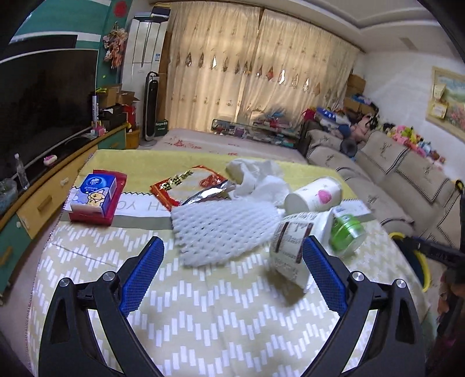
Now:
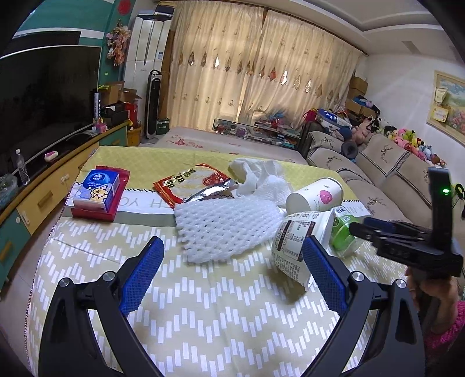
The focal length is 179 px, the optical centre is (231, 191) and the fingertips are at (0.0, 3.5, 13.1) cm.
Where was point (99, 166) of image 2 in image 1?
[96, 170]
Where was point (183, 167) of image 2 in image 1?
[180, 170]
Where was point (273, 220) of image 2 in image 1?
[271, 221]
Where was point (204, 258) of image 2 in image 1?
[201, 261]
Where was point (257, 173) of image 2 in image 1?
[255, 173]
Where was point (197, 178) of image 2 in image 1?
[194, 180]
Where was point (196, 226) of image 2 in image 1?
[193, 229]
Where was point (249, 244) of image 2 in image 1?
[247, 246]
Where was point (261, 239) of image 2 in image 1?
[259, 241]
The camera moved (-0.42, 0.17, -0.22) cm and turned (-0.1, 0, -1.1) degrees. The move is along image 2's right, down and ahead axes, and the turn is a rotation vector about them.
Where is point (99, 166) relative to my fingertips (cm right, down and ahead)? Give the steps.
Match in image 1: (96, 170)
Lens distortion: too large to triangulate
Depth by eye: about 24.7 cm
Right of the camera: about -22.8 cm
Down from the camera: about -4.3 cm
Offset = (right, down, depth) - fingertips = (-22.8, -4.3, 24.7) - (0.0, 3.5, 13.1) = (-22.8, -7.8, 11.6) cm
Would the fingertips close on that exact spot? no
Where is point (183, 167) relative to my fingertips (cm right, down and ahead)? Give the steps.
Match in image 1: (180, 170)
Lens distortion: small
Without the rotation = (180, 170) rotated by (0.1, 0, 1.1) degrees = (180, 169)
Disparity in x = 180 - 183 = -3 px, too small to triangulate
Depth by eye: about 30.8 cm
Right of the camera: about -8.4 cm
Down from the camera: about -4.2 cm
Offset = (right, down, depth) - fingertips = (-8.4, -4.2, 30.8) - (0.0, 3.5, 13.1) = (-8.4, -7.7, 17.7) cm
Would the fingertips close on that exact spot? no
